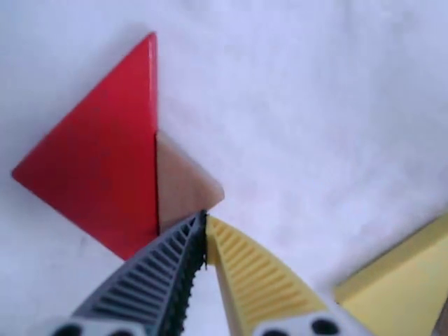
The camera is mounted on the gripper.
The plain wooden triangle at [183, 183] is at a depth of 11 centimetres.
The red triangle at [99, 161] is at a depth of 11 centimetres.
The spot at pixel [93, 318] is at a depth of 8 centimetres.
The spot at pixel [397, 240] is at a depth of 13 centimetres.
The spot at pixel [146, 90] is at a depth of 10 centimetres.
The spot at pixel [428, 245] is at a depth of 12 centimetres.
